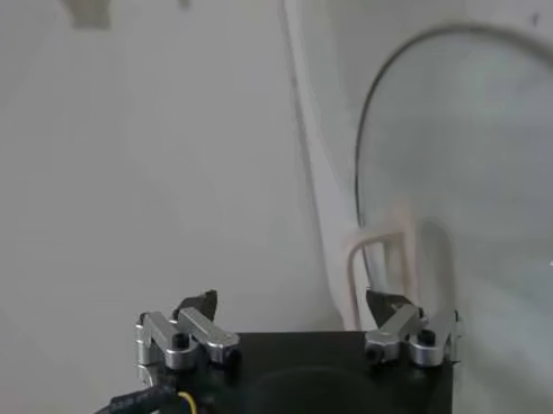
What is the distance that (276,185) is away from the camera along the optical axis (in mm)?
574

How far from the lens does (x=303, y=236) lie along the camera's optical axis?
0.600m

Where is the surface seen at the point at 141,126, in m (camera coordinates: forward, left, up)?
(0.522, 0.191, 0.114)

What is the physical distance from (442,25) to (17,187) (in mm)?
552

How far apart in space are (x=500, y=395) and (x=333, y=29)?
31.6 centimetres

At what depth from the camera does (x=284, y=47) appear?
533 mm

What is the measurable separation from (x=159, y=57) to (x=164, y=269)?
30.8 centimetres

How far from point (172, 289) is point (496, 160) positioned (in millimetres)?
507

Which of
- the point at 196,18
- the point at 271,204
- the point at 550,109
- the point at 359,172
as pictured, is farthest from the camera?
the point at 271,204

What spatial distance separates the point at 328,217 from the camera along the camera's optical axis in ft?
1.708

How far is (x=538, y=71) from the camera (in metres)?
0.144

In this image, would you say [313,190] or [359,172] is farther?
[313,190]

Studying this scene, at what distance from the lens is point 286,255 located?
0.601m

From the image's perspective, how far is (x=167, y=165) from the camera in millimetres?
539

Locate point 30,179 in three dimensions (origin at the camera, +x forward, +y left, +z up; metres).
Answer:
(0.511, 0.344, 0.039)

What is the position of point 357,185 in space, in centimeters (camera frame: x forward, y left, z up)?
(36.9, -8.0, 2.2)

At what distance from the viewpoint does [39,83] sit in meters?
0.488

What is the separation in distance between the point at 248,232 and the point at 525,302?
1.430 ft

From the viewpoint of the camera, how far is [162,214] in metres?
0.552

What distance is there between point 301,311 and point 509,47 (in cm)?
53.2

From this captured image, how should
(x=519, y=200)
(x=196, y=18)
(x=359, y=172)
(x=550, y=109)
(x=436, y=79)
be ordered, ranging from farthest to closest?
(x=196, y=18)
(x=359, y=172)
(x=436, y=79)
(x=519, y=200)
(x=550, y=109)

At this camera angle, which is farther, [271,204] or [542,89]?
[271,204]

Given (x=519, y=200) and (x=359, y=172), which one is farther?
(x=359, y=172)
